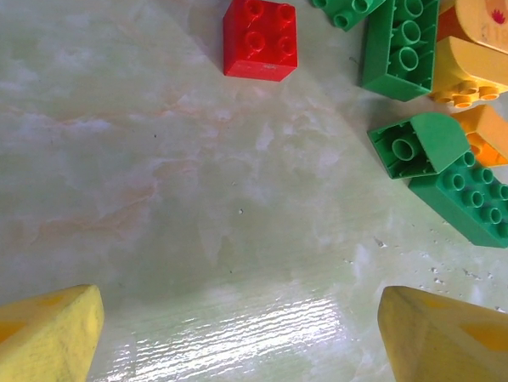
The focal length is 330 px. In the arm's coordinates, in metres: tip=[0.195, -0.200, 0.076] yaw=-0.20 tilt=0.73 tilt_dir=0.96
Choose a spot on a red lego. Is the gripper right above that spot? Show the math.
Red lego: pixel (259, 28)
Where the gripper would land: (194, 260)
Error right in the picture: about 0.021 m
Error up in the picture: about 0.105 m
Picture right, in the arm's axes = (cos(yaw), sin(yaw)) = (cos(-0.20), sin(-0.20)) = (0.980, -0.199)
Picture up, in the arm's axes = (-sin(yaw), cos(yaw)) = (0.199, 0.980)
Move = error right * picture right + error up * picture up = 0.021 * (0.980, -0.199) + 0.105 * (0.199, 0.980) = (0.041, 0.099) m
Target = tip + move = (0.195, -0.200) + (0.041, 0.099) = (0.236, -0.101) m
Length of the move = sqrt(0.041^2 + 0.099^2) = 0.107 m
Lined up (within 0.02 m)? 0.107 >= 0.02, so no
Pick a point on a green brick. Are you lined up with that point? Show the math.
Green brick: pixel (399, 54)
Where the gripper would land: (194, 260)
Error right in the picture: about 0.103 m
Error up in the picture: about 0.108 m
Picture right, in the arm's axes = (cos(yaw), sin(yaw)) = (cos(-0.20), sin(-0.20)) = (0.980, -0.199)
Picture up, in the arm's axes = (-sin(yaw), cos(yaw)) = (0.199, 0.980)
Move = error right * picture right + error up * picture up = 0.103 * (0.980, -0.199) + 0.108 * (0.199, 0.980) = (0.122, 0.085) m
Target = tip + move = (0.195, -0.200) + (0.122, 0.085) = (0.317, -0.115) m
Length of the move = sqrt(0.122^2 + 0.085^2) = 0.149 m
Lined up (within 0.02 m)? 0.149 >= 0.02, so no
